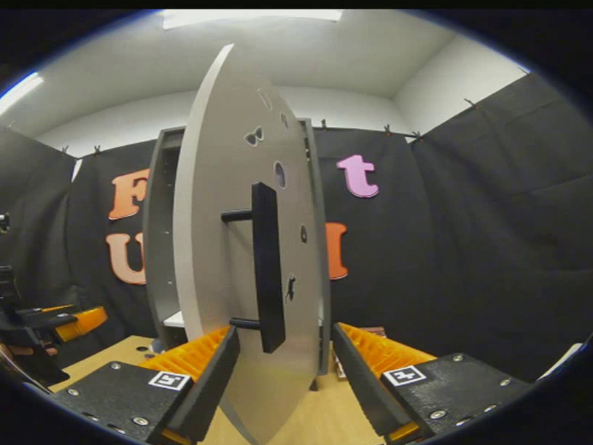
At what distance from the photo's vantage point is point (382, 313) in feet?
3.187

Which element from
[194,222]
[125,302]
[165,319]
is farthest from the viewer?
[125,302]

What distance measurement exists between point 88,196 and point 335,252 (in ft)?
4.619

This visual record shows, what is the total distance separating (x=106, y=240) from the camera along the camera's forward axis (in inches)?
35.80

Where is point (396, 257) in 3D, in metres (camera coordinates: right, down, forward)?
(0.486, 0.186, 1.042)

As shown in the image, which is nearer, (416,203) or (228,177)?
(228,177)

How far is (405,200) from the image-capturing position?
3.726 feet

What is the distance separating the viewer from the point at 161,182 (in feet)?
1.824

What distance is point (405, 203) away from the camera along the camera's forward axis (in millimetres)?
1129

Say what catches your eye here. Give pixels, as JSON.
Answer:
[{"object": "black handle", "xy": [265, 265]}]

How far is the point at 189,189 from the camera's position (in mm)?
138

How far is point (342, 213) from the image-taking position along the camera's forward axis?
1.081m

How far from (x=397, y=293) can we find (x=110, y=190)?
1.615 meters

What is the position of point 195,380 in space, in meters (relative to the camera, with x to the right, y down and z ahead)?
(-0.041, 0.074, 0.069)

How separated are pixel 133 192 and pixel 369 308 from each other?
1342 millimetres

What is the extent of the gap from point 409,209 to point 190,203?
118.7 centimetres

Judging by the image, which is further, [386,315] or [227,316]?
[386,315]

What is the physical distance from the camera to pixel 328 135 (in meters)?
1.316
